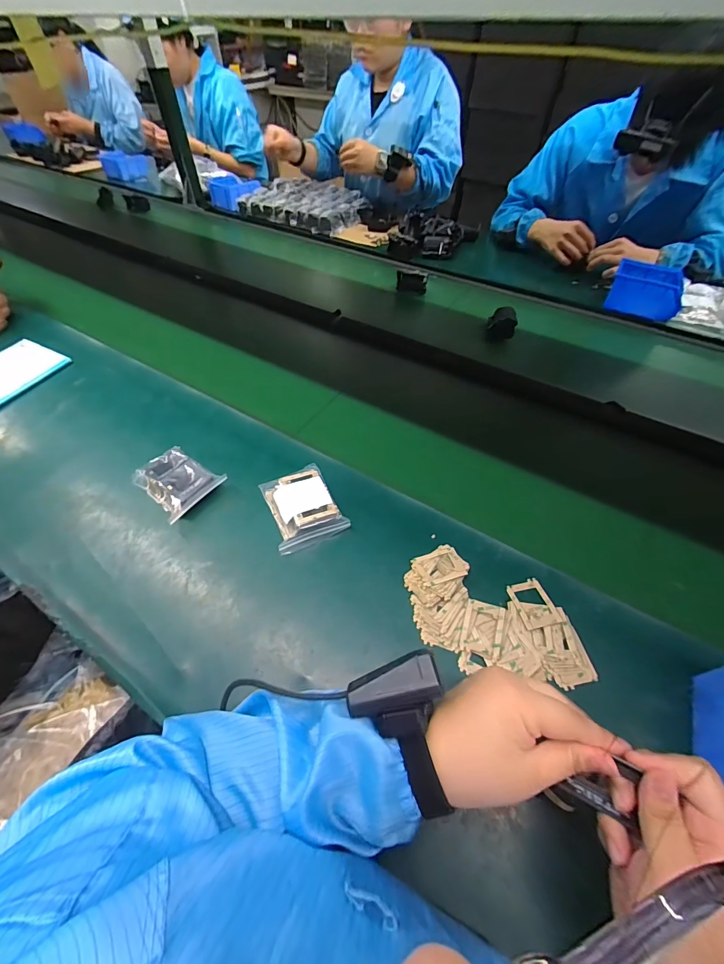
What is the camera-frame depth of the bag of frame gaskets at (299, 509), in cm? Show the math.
Edges: (278, 550), (350, 521)
Actual size across the line of sight ≈ 10.1 cm
Size in pixels = √((350 − 278)² + (550 − 521)²) = 78 px
Focal length ≈ 380 px
Distance = focal length × actual size ÷ size in pixels = 380 × 10.1 ÷ 78 = 49.2 cm
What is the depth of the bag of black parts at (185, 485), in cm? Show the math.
Edges: (168, 521), (225, 474)
Actual size across the line of sight ≈ 10.1 cm
Size in pixels = √((225 − 168)² + (521 − 474)²) = 74 px
Distance = focal length × actual size ÷ size in pixels = 380 × 10.1 ÷ 74 = 51.9 cm
